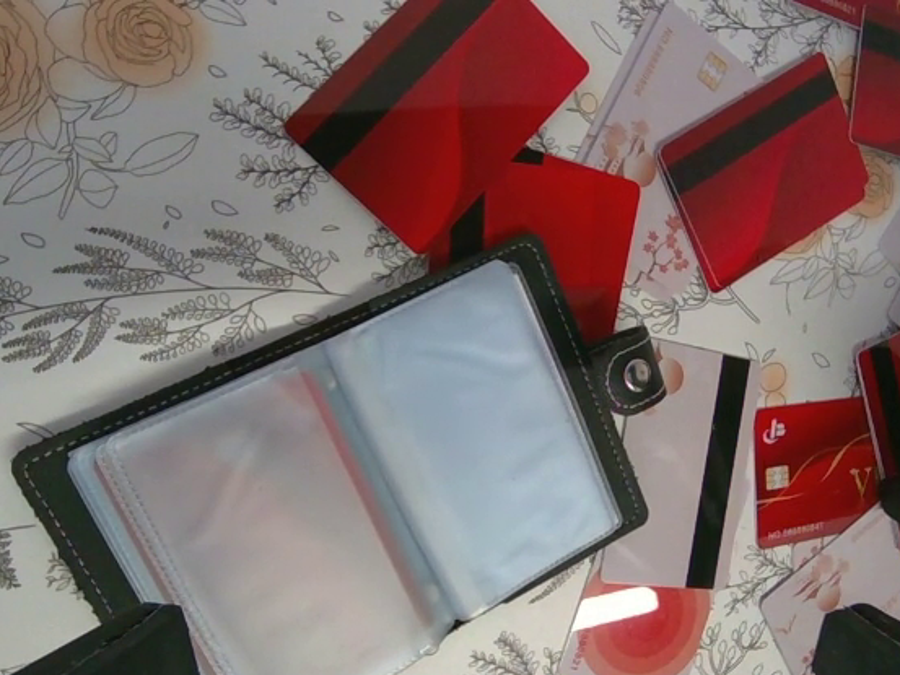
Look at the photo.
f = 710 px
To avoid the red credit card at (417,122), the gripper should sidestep right.
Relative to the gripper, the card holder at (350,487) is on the left.
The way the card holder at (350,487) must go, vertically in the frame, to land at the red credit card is up.
